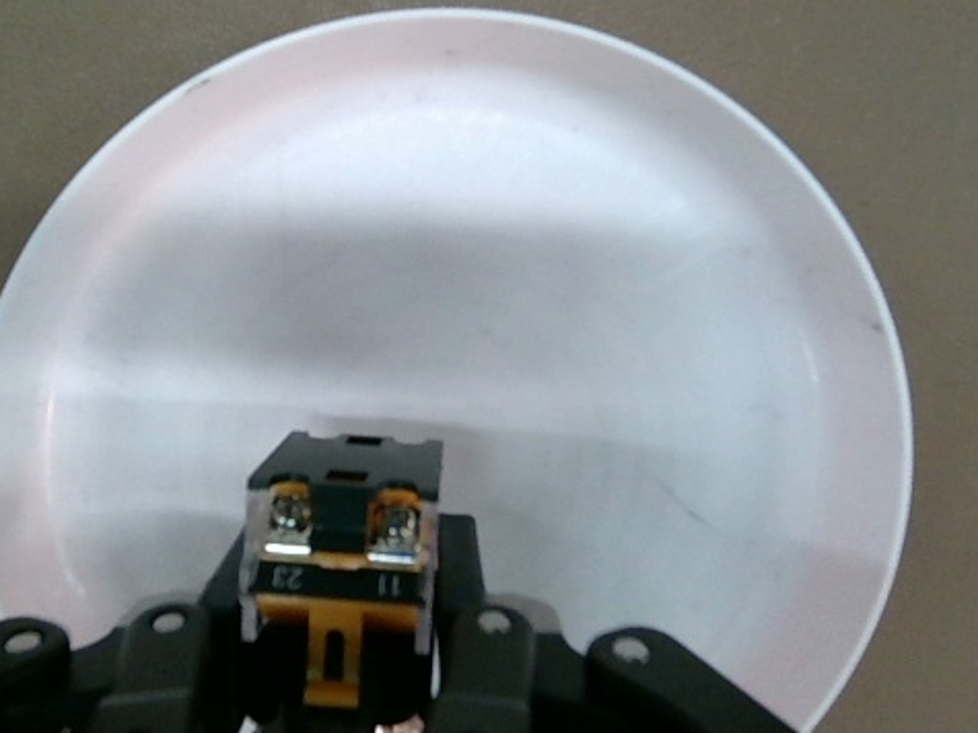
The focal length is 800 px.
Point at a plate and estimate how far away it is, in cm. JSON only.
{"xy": [489, 231], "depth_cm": 16.4}
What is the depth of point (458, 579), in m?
0.13
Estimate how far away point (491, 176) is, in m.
0.16
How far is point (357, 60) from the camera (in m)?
0.15
